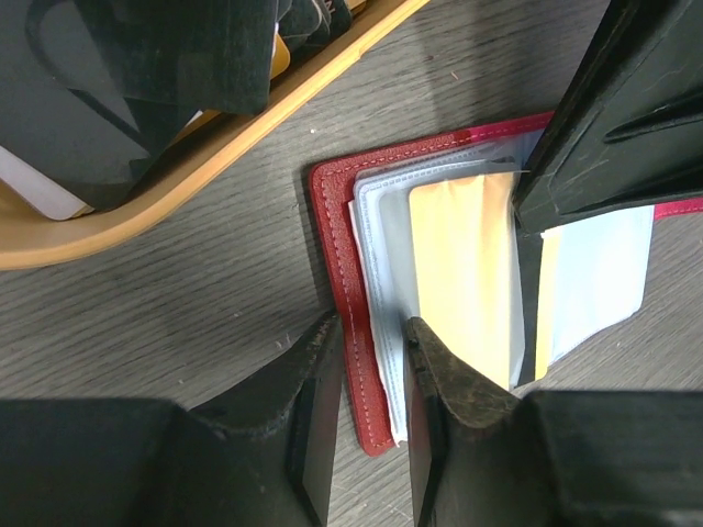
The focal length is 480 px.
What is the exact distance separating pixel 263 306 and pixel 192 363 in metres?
0.025

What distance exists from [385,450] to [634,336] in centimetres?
15.2

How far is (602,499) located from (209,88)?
8.3 centimetres

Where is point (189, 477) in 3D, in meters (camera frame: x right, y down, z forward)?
(-0.013, 0.018, 0.040)

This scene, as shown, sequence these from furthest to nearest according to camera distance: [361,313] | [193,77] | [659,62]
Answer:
[361,313] > [659,62] > [193,77]

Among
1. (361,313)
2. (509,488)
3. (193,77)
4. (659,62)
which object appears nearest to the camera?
(509,488)

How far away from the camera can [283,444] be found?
61mm

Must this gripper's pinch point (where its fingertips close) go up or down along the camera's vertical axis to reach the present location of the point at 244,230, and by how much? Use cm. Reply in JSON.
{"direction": "up", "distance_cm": 2.8}

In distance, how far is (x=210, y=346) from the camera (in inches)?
5.33

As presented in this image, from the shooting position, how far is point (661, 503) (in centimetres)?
2.9

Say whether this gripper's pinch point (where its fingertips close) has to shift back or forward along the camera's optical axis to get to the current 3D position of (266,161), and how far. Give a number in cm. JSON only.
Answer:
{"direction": "back", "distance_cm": 1.9}

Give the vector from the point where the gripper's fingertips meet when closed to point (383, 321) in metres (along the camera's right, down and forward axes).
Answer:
(0.005, 0.000, 0.002)

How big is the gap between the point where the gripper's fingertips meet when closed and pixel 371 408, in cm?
3.3

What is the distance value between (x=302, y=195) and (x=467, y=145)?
0.058m

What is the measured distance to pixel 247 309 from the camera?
13.8cm

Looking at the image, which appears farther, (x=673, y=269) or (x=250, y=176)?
(x=673, y=269)

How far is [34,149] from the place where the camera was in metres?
0.085

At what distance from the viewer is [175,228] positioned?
12.4 cm

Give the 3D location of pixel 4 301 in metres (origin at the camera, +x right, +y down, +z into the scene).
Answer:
(-0.078, 0.009, 0.111)

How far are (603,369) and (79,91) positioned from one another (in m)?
0.241

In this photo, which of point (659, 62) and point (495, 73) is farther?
point (495, 73)

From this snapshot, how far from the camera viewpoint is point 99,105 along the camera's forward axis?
0.084 meters

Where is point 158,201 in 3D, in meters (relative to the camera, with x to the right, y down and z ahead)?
(-0.032, -0.010, 0.080)

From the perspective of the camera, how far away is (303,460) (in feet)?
0.244

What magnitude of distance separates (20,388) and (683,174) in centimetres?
18.2

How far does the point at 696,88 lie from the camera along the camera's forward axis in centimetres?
11.3
